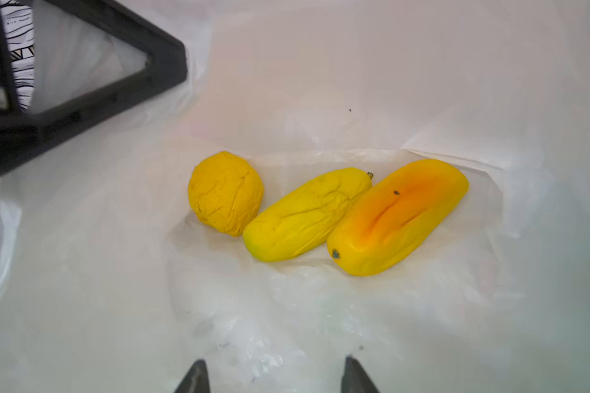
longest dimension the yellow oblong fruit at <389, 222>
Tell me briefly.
11.5 cm or so.
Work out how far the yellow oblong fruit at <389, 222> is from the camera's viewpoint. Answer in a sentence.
The camera is 23.1 cm from the yellow oblong fruit at <389, 222>.
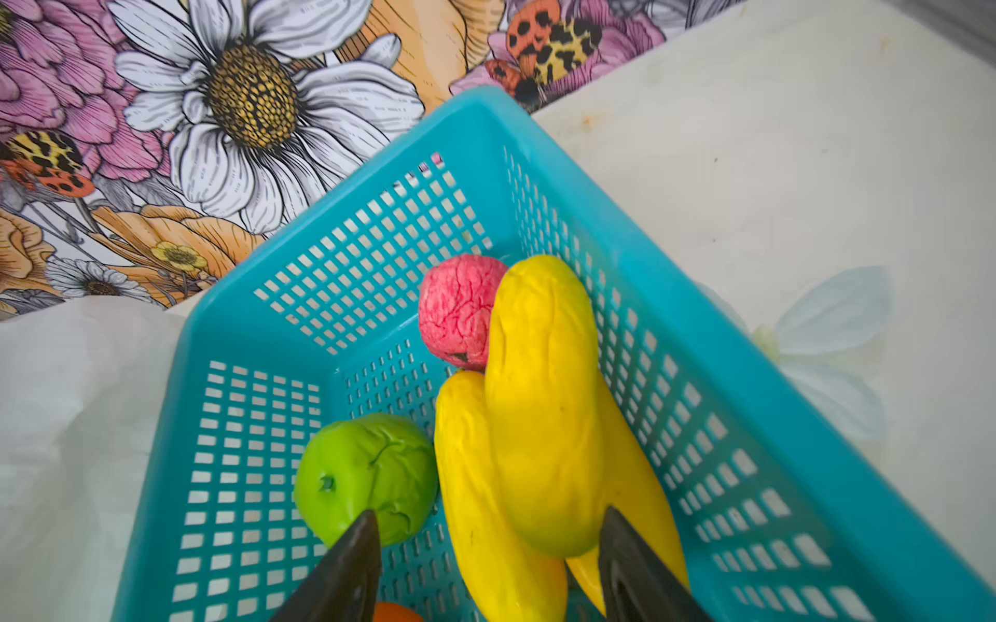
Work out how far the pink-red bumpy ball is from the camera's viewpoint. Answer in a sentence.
The camera is 21.0 cm from the pink-red bumpy ball.
